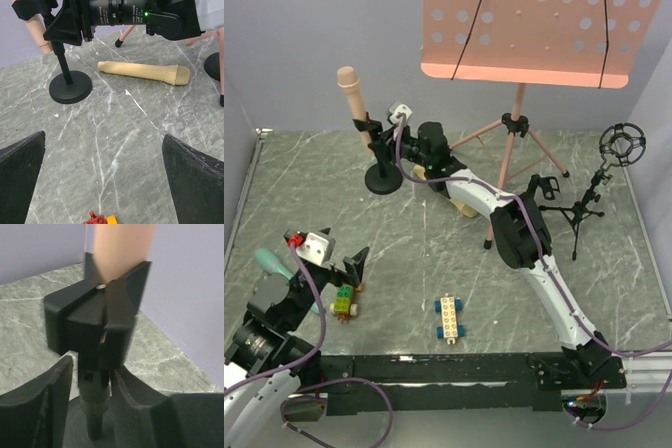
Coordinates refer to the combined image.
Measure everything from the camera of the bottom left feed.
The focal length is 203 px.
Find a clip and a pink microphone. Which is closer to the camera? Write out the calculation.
Clip: pixel (97, 324), depth ≈ 8.3 cm
Pink microphone: pixel (122, 249), depth ≈ 10.7 cm
Compare the depths: 8.3 < 10.7
Answer: clip
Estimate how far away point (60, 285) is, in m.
0.465
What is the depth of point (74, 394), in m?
0.295
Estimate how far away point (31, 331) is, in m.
0.374
